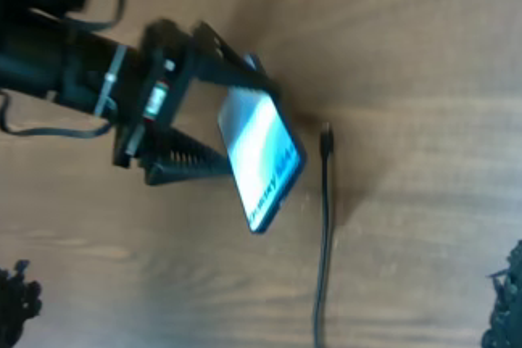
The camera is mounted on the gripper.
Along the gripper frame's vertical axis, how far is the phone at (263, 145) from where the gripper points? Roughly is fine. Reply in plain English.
Move the gripper 123 mm down.

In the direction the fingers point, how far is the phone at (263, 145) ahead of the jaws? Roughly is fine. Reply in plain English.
Something like 273 mm.

